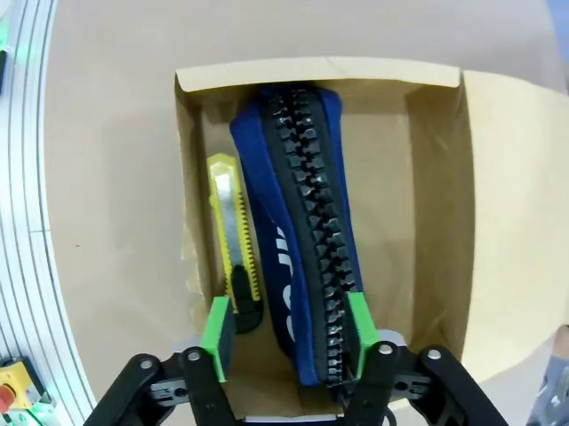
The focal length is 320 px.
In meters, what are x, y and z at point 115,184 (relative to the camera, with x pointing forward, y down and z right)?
(0.241, -0.029, -0.141)

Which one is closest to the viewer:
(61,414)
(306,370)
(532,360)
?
(306,370)

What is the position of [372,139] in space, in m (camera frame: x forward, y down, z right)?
(0.262, -0.068, 0.074)

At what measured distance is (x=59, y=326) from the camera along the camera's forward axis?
14.67 inches

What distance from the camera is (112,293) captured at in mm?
251

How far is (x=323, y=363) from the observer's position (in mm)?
181

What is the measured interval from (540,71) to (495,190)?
0.805 feet

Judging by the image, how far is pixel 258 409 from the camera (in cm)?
20.0

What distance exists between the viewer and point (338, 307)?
16.8 centimetres

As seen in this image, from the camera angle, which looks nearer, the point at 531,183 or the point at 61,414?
the point at 531,183

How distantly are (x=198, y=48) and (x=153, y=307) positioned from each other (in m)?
0.225

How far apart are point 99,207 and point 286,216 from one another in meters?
0.178

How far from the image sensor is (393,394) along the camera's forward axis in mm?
93

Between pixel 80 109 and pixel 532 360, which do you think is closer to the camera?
pixel 80 109

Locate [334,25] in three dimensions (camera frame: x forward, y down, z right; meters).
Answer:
(0.244, -0.170, 0.044)

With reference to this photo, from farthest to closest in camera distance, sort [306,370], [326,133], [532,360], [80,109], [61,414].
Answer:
[61,414] > [532,360] > [80,109] > [306,370] > [326,133]

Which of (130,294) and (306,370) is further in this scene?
(130,294)

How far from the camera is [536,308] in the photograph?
217 mm

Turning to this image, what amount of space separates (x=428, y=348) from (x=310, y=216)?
8.5cm

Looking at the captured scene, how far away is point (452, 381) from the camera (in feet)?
0.268

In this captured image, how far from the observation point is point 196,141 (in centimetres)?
22.8

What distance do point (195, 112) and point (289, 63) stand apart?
89 mm

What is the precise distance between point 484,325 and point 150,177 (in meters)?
0.288
